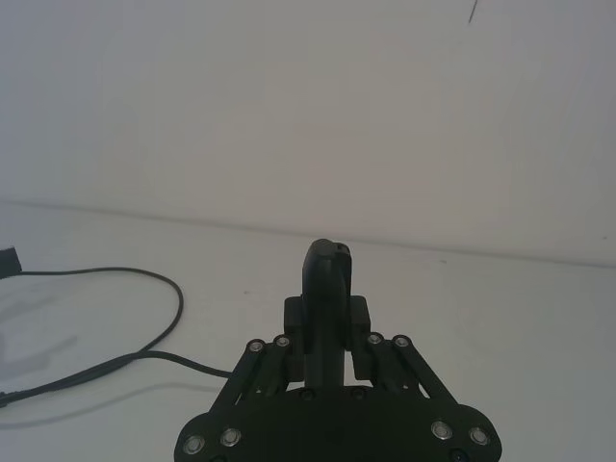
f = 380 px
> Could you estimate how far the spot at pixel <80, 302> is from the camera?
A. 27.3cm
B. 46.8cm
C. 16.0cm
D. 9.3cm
B.
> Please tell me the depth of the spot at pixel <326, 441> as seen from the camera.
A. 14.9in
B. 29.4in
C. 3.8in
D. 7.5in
C.
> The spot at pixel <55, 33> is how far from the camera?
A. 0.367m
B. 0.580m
B.
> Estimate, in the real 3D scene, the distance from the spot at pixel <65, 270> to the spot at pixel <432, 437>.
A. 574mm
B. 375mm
A.
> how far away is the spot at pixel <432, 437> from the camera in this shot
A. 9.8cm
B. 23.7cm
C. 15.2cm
A.
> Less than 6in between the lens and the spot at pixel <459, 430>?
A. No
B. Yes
B.
